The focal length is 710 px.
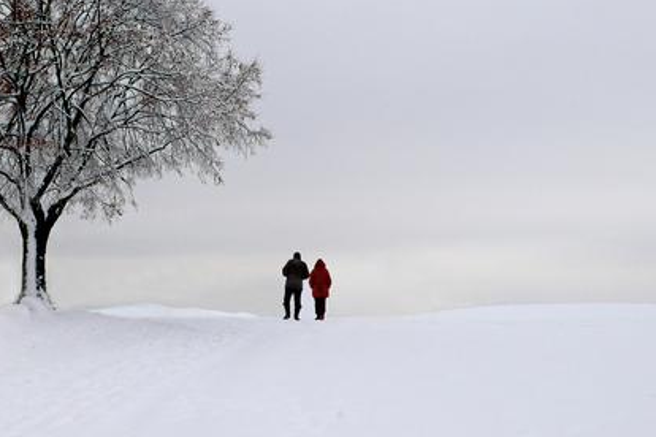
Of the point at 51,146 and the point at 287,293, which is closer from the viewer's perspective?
the point at 51,146

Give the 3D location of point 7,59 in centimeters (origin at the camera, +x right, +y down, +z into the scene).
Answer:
(-890, -442, 1925)

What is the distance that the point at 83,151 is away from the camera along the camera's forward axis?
1942 cm

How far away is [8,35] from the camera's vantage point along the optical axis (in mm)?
18405

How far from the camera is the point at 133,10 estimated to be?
20.1 m

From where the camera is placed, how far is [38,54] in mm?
18931

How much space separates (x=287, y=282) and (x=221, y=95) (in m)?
7.04

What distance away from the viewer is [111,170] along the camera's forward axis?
19.6 meters

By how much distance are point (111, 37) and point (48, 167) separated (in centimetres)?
403

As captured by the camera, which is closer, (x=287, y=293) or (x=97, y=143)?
(x=97, y=143)

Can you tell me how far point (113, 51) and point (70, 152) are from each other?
10.2 feet

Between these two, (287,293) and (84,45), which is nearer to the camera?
(84,45)

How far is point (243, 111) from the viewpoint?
21828 mm

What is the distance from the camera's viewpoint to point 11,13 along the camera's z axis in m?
18.6

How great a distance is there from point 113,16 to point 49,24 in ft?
5.74

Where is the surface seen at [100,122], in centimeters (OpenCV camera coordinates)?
(-673, -283, 2073)

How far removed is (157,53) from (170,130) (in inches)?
89.6

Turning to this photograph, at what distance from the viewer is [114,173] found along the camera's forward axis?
19.9 metres

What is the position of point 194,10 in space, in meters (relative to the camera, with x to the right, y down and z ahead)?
(-4.01, -6.26, 21.13)

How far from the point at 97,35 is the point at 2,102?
11.0ft

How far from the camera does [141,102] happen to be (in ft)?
67.6
